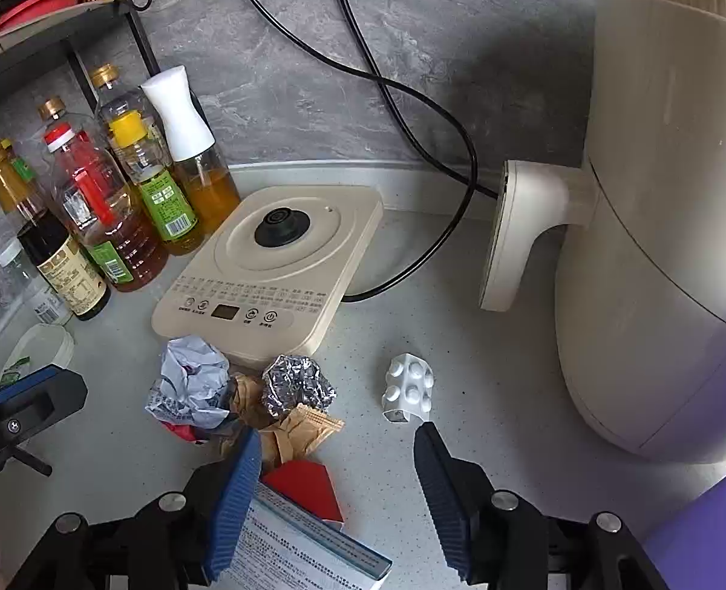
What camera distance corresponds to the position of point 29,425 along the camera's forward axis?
0.314 feet

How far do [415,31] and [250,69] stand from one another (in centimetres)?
17.8

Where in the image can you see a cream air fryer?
(699, 223)

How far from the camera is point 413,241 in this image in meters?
0.357

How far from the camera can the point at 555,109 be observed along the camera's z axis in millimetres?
270

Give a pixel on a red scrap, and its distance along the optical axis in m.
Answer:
(306,486), 0.190 m

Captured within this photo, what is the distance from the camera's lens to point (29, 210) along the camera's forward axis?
0.897ft

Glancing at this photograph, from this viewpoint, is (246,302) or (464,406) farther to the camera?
(246,302)

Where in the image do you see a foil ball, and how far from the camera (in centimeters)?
(300, 383), 22.7 centimeters

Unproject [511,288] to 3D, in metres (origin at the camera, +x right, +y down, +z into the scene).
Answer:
(0.100, -0.006, 0.237)

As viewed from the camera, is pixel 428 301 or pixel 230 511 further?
pixel 428 301

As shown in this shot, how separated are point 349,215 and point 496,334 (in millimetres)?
177

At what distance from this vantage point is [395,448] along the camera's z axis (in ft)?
0.728

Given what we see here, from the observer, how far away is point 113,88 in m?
0.309

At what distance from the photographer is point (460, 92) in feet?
0.966

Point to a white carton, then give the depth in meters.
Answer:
(300,574), 0.141 meters

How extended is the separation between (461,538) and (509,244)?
0.179m

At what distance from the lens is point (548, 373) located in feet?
0.786

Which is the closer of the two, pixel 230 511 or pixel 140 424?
pixel 230 511

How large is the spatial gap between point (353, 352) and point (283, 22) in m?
0.317

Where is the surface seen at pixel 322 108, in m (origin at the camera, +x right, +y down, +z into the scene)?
(-0.039, -0.195, 0.351)
